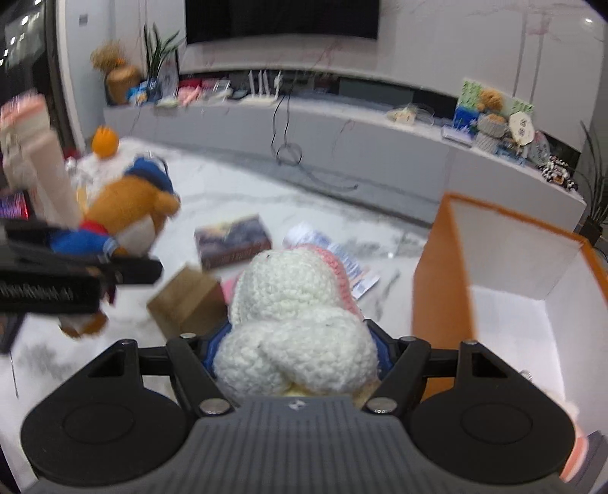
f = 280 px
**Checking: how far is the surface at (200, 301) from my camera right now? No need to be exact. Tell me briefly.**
In this image, the depth of the surface at (200, 301) is roughly 22cm.

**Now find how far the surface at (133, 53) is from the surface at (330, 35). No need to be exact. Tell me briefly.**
The straight-line distance between the surface at (330, 35) and the surface at (133, 53) is 169cm.

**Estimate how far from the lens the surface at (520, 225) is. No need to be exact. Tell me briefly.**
Looking through the camera, the surface at (520, 225) is about 24cm away.

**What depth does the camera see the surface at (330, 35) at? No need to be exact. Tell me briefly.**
The depth of the surface at (330, 35) is 107cm.

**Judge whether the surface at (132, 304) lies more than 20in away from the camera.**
Nope.

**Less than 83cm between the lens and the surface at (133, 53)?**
Nope.

